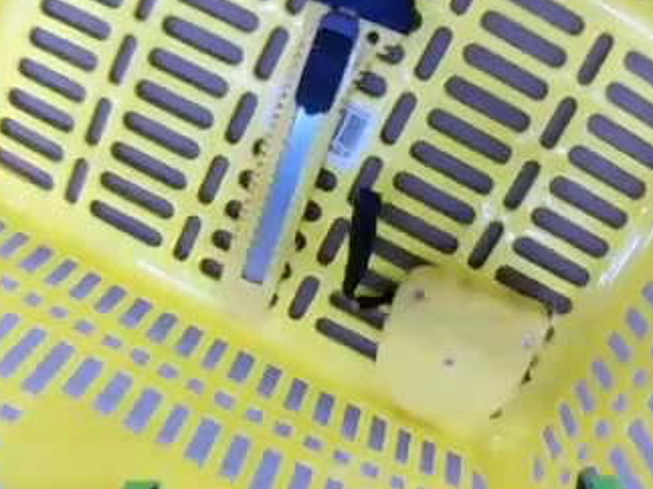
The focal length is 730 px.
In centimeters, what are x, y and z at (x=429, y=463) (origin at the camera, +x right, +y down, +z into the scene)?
(4.1, 8.8, 28.6)

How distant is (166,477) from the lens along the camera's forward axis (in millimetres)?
222

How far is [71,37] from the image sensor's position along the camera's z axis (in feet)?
0.917

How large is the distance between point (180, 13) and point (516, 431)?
219 millimetres

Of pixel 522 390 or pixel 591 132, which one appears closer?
pixel 591 132

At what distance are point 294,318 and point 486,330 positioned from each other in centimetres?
7.9

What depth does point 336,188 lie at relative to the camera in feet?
0.927

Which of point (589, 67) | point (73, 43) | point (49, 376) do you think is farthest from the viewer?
point (73, 43)

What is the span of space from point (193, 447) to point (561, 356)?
0.500 feet

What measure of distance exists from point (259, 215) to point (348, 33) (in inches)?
3.08

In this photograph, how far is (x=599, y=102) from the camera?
0.259 meters

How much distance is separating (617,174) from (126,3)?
0.202 metres

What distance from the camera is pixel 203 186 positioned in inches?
11.45

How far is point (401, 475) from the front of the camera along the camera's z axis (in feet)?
0.890

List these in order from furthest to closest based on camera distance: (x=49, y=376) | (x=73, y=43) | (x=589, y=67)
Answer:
1. (x=73, y=43)
2. (x=589, y=67)
3. (x=49, y=376)

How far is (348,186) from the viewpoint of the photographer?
28.2 cm

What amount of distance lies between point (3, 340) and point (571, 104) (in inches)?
8.75

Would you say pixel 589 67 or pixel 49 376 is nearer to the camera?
pixel 49 376

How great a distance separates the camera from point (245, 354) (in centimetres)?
29.5

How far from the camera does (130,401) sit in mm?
243

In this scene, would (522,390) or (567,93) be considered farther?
(522,390)

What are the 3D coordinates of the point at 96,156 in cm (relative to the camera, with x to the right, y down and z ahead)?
(-9.5, -3.7, 29.3)

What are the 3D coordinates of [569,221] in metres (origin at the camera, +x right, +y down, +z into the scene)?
(0.094, -0.009, 0.275)
